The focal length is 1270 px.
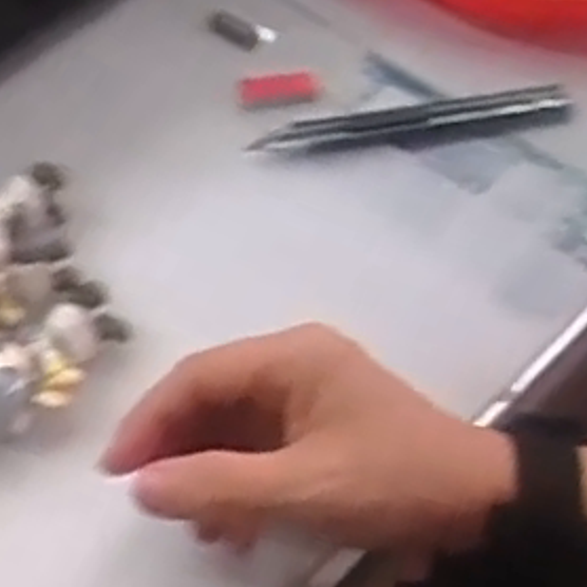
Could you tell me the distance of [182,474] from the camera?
0.387 meters

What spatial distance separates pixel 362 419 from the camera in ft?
1.296

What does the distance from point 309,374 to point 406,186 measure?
151 millimetres

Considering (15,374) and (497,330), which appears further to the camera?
(497,330)

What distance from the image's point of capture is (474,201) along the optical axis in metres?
0.525

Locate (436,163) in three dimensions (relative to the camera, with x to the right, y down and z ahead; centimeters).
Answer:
(6.0, -5.5, 53.4)

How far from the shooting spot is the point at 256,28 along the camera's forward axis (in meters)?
0.584

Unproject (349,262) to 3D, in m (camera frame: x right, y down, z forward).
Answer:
(0.022, -0.012, 0.508)

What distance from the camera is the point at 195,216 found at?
20.41 inches

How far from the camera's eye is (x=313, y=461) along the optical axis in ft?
1.267

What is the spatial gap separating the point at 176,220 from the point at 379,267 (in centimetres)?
8.5

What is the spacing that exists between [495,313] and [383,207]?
2.70 inches

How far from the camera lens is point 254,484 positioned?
383 mm

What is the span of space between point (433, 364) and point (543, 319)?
0.148 feet

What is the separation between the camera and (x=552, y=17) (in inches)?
22.11

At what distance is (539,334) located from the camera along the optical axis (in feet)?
1.581

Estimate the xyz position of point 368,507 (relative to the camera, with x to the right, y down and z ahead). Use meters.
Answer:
(0.022, 0.063, 0.382)

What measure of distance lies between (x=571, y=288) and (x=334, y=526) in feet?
0.524

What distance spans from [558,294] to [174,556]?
7.06 inches
